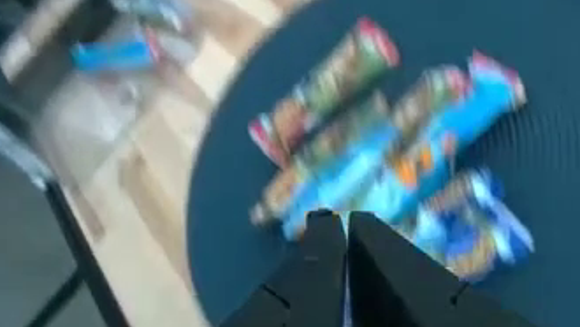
Input: closer to camera: the point at [324, 250] or the point at [153, 94]?
A: the point at [153, 94] B: the point at [324, 250]
Output: B: the point at [324, 250]
Input: Depth to the point at [111, 111], please.
A: 1.258m B: 0.621m C: 0.307m D: 2.547m
Output: B: 0.621m
Input: What distance is the point at [357, 101] from the camera at?
A: 0.210m B: 0.454m
Output: B: 0.454m
Input: Give me the depth of the point at [464, 39].
A: 0.426m B: 0.688m C: 0.264m
Output: A: 0.426m
Input: Tell me the distance from the camera to the point at [227, 136].
A: 0.519m B: 1.030m
Output: A: 0.519m
